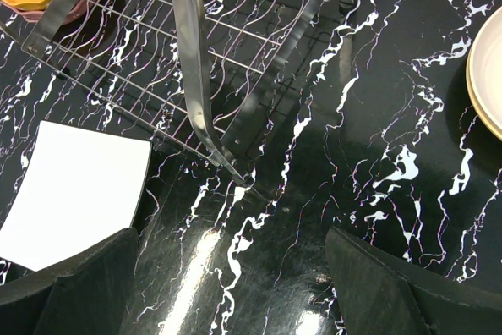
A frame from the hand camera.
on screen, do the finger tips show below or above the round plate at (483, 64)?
Below.
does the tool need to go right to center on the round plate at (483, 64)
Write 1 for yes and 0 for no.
1
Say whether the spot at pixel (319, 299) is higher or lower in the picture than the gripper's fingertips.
Lower.
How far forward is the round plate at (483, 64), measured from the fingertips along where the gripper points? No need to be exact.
23cm.
